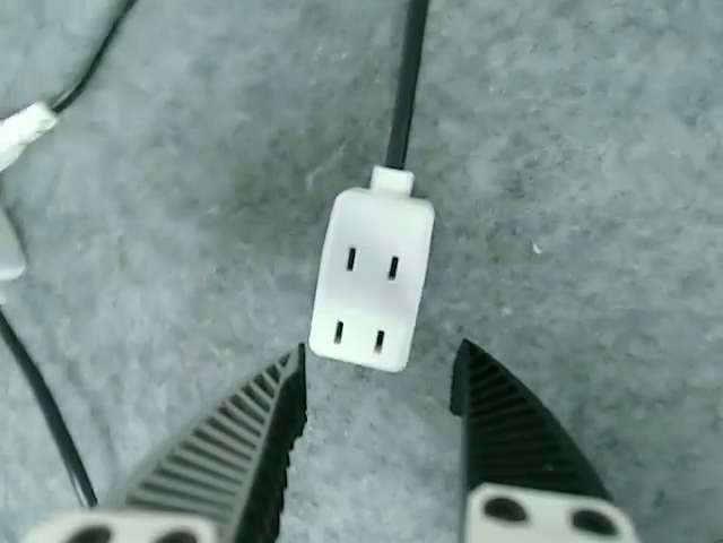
Question: Between the spot at (339,497) and the spot at (679,114), which is at greater depth?
Answer: the spot at (339,497)

Question: How long would a straight line from the spot at (647,412) to the spot at (339,497) be, in inches?
Answer: 4.1 in

Question: Which would the camera see as farther away: the spot at (503,518) or the spot at (452,327)?
Answer: the spot at (452,327)

Question: Is the camera more than 10 in away from the spot at (647,412)?
Answer: no

Question: How far off is the spot at (33,89) from whoever took this picture, in inches?
Answer: 6.9 in

Question: Not the pixel distance, the real one: how far is the spot at (503,518) from the spot at (133,325), in inches?
Answer: 5.9 in

